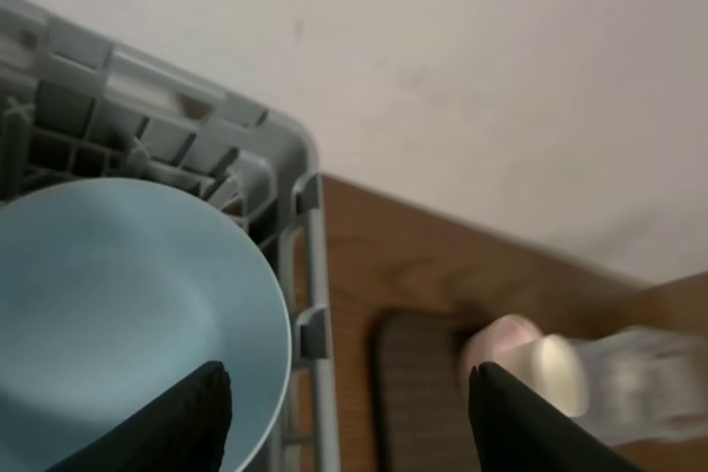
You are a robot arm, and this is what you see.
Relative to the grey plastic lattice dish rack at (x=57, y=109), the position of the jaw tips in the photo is lower.
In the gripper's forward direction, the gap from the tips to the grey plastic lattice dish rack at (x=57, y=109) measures 195 mm.
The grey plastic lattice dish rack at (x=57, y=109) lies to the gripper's left.
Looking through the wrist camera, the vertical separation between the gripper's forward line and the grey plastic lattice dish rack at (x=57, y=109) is 28 mm up.
